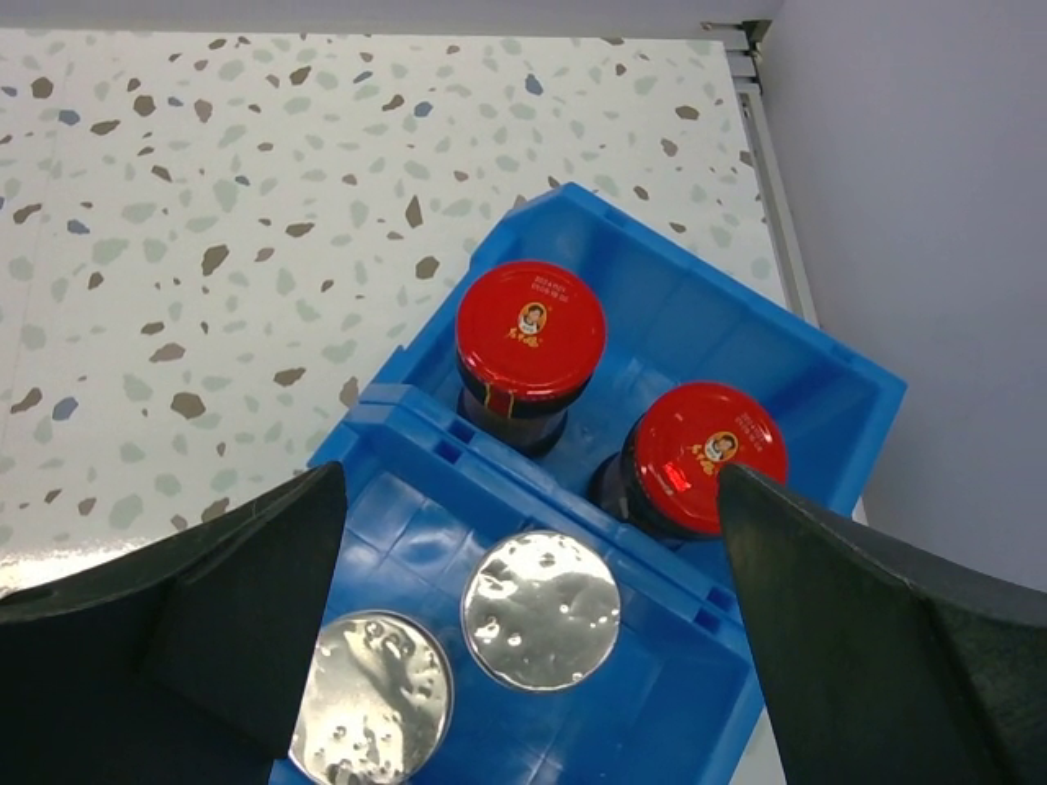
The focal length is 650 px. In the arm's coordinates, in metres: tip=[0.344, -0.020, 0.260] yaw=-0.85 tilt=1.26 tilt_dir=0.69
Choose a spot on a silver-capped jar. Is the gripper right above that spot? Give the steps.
Silver-capped jar: pixel (540, 601)
Going straight down, the gripper lands at: (509, 545)
Error right in the picture ~ 0.012 m
Error up in the picture ~ -0.020 m
Picture right, in the arm's axes = (cos(yaw), sin(yaw)) = (cos(-0.85), sin(-0.85)) = (0.660, -0.751)
Picture up, in the arm's axes = (-sin(yaw), cos(yaw)) = (0.751, 0.660)
Move = error right * picture right + error up * picture up = 0.012 * (0.660, -0.751) + (-0.020) * (0.751, 0.660) = (-0.007, -0.022) m
New position = tip + move = (0.344, -0.020) + (-0.007, -0.022) = (0.337, -0.042) m
Length of the move = sqrt((-0.007)**2 + (-0.022)**2) = 0.023 m
Lined up (within 0.02 m)? 0.023 >= 0.02, so no
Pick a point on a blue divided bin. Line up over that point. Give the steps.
Blue divided bin: pixel (666, 712)
Going straight down, the gripper lands at: (509, 545)
Error right in the picture ~ 0.088 m
Error up in the picture ~ -0.064 m
Picture right, in the arm's axes = (cos(yaw), sin(yaw)) = (cos(-0.85), sin(-0.85)) = (0.660, -0.751)
Picture up, in the arm's axes = (-sin(yaw), cos(yaw)) = (0.751, 0.660)
Move = error right * picture right + error up * picture up = 0.088 * (0.660, -0.751) + (-0.064) * (0.751, 0.660) = (0.010, -0.108) m
New position = tip + move = (0.344, -0.020) + (0.010, -0.108) = (0.354, -0.128) m
Length of the move = sqrt(0.010**2 + (-0.108)**2) = 0.108 m
Already lined up (within 0.02 m)? 0.108 >= 0.02, so no
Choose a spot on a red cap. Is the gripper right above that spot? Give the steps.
Red cap: pixel (704, 426)
Going straight down, the gripper lands at: (509, 545)
Error right in the picture ~ 0.082 m
Error up in the picture ~ 0.053 m
Picture right, in the arm's axes = (cos(yaw), sin(yaw)) = (cos(-0.85), sin(-0.85)) = (0.660, -0.751)
Picture up, in the arm's axes = (-sin(yaw), cos(yaw)) = (0.751, 0.660)
Move = error right * picture right + error up * picture up = 0.082 * (0.660, -0.751) + 0.053 * (0.751, 0.660) = (0.094, -0.027) m
New position = tip + move = (0.344, -0.020) + (0.094, -0.027) = (0.438, -0.047) m
Length of the move = sqrt(0.094**2 + (-0.027)**2) = 0.098 m
Lined up (within 0.02 m)? 0.098 >= 0.02, so no
